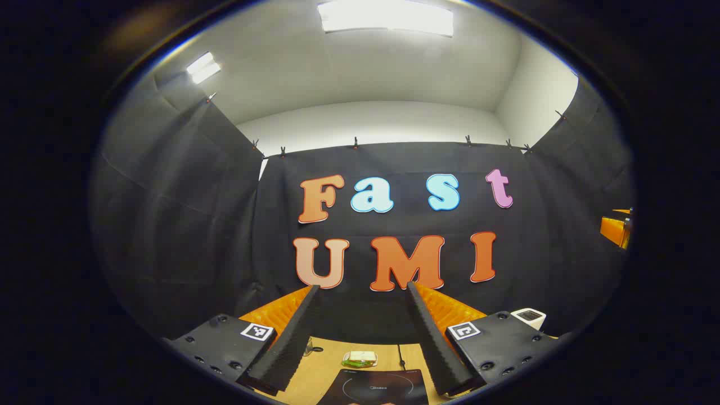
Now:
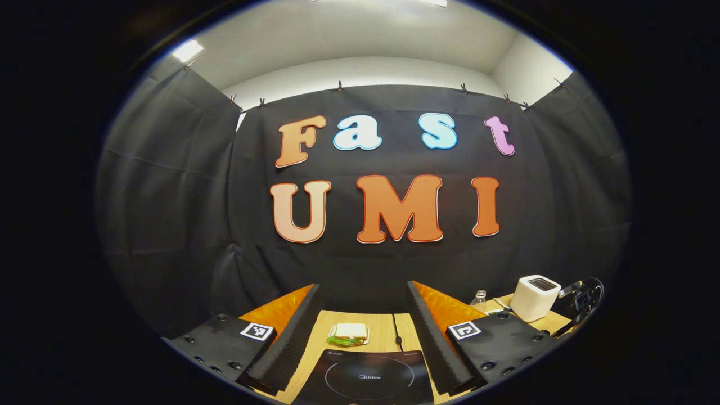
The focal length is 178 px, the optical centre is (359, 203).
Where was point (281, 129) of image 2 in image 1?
[303, 185]
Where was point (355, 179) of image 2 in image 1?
[370, 240]
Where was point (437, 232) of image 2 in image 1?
[439, 281]
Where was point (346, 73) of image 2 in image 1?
[360, 121]
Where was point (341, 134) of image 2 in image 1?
[358, 196]
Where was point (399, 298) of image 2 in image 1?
[404, 335]
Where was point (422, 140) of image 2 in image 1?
[428, 203]
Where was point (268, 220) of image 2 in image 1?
[289, 266]
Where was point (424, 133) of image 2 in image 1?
[430, 195]
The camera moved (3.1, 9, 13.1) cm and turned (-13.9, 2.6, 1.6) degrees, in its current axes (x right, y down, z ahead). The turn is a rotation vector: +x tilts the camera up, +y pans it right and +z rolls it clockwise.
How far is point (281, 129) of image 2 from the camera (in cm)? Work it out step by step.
In image 1: (303, 185)
Lens distortion: too large to triangulate
Estimated depth ≈ 80.5 cm
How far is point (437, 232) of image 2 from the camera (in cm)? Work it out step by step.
In image 1: (439, 281)
Lens distortion: too large to triangulate
Estimated depth ≈ 60.6 cm
